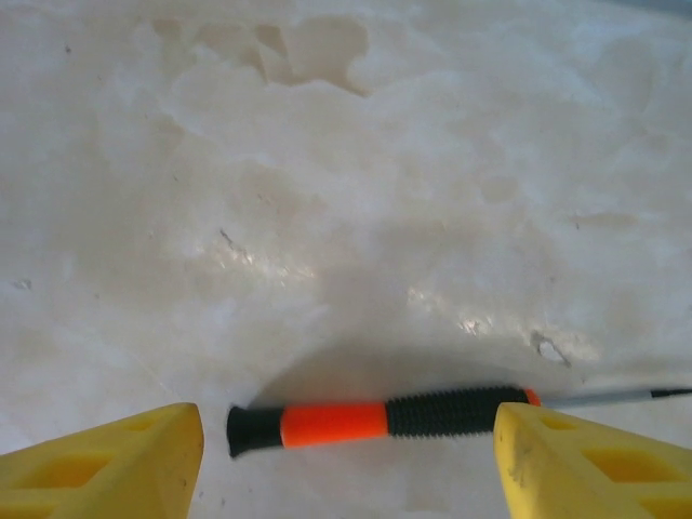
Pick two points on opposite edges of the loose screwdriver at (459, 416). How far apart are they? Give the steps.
Actual size ≈ 1.4 cm
Edge pixels: (457, 389), (461, 434)
Apparent size = sqrt((461 - 457)^2 + (434 - 389)^2) = 45 px
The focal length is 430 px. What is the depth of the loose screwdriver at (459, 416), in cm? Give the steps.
Depth = focal length * actual size / apparent size = 430 * 1.4 / 45 = 13.4 cm
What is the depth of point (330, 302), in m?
0.140
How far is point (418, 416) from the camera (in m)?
0.135
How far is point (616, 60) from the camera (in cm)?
14.2
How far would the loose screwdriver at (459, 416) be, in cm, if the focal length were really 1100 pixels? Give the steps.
Depth = focal length * actual size / apparent size = 1100 * 1.4 / 45 = 34.2 cm
